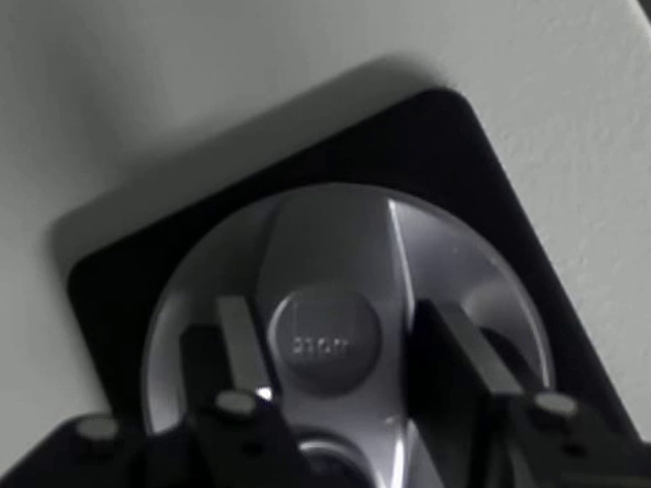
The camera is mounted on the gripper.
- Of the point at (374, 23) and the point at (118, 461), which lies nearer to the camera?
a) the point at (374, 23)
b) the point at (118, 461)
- b
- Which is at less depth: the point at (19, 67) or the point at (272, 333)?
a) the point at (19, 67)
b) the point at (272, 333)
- b
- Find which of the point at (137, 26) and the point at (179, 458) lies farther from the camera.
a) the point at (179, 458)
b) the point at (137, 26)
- b
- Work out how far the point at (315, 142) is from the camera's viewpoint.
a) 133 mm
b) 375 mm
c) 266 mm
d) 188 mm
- d
